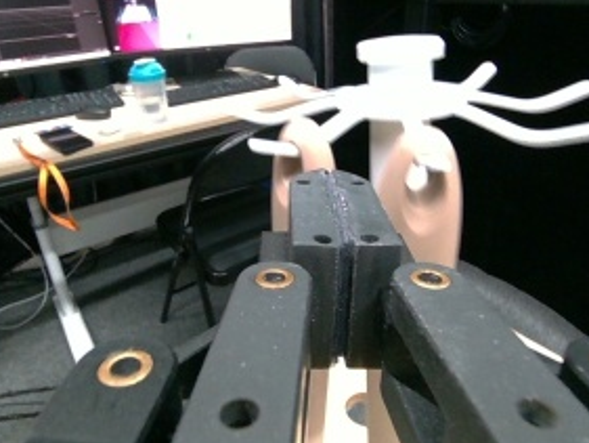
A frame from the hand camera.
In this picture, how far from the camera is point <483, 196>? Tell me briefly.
The z-distance from the camera to point <483, 196> is 4.8 feet.
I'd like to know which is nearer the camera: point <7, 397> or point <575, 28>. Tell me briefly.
From the camera's viewpoint, the closer of point <7, 397> and point <575, 28> is point <575, 28>.
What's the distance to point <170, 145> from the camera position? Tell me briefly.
The estimated depth of point <170, 145> from the camera is 3.4 feet.
